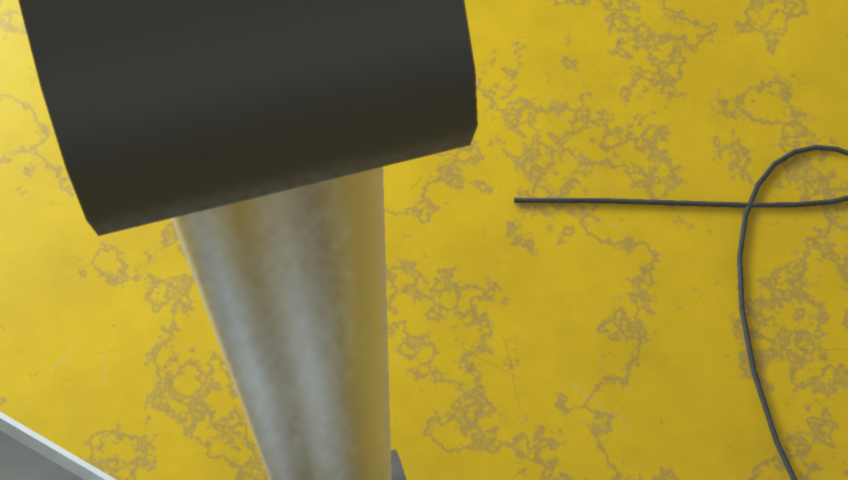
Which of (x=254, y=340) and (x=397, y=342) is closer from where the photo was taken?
(x=254, y=340)

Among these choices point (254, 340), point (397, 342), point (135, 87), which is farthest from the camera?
point (397, 342)

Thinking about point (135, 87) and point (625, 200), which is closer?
point (135, 87)

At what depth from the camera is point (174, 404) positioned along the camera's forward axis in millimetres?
934

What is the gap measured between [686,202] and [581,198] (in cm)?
6.7

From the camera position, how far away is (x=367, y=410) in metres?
0.483

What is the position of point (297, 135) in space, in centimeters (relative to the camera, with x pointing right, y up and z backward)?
(-2.2, 1.8, -26.4)

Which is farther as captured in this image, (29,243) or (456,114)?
(29,243)

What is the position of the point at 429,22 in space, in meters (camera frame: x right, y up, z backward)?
(0.001, 0.036, -0.257)

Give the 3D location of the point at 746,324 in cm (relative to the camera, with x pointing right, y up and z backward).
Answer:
(19.9, -5.2, -95.1)

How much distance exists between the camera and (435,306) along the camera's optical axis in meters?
0.959

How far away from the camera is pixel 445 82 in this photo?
26.3cm

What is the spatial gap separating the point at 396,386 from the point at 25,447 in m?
0.224

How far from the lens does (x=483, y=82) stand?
1.023m

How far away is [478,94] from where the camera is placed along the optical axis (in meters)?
1.020

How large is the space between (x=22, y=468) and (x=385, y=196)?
0.279 m

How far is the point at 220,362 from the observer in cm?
94.5

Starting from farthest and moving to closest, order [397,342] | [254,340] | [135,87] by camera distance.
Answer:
1. [397,342]
2. [254,340]
3. [135,87]

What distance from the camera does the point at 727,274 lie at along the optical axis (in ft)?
3.177

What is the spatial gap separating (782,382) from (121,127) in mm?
744

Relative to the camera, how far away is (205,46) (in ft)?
0.823

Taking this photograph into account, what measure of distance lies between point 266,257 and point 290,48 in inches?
3.35

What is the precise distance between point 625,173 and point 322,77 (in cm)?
75.4
